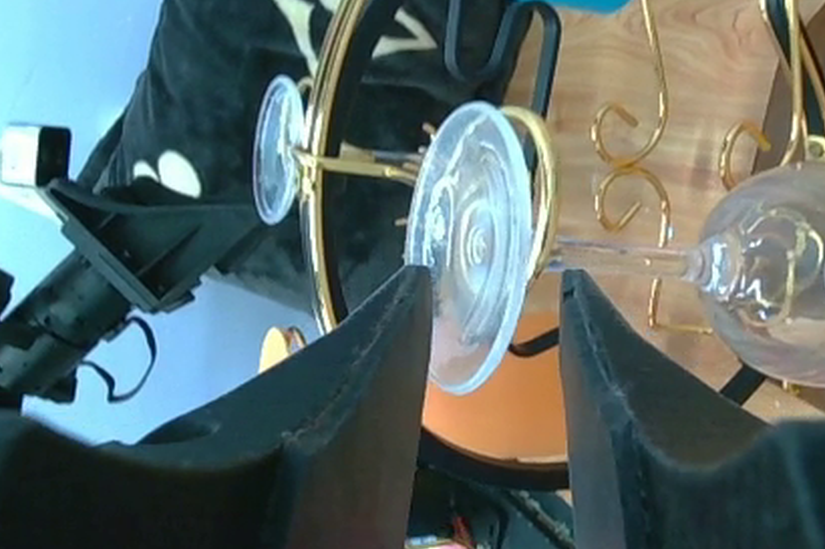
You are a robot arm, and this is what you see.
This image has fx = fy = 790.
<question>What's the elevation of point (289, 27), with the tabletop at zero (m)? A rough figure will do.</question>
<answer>0.21 m.</answer>
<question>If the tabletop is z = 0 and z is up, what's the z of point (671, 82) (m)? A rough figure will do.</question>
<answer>0.00 m.</answer>
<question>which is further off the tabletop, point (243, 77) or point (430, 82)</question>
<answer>Point (243, 77).</answer>
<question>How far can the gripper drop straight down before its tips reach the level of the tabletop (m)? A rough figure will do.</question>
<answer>0.29 m.</answer>
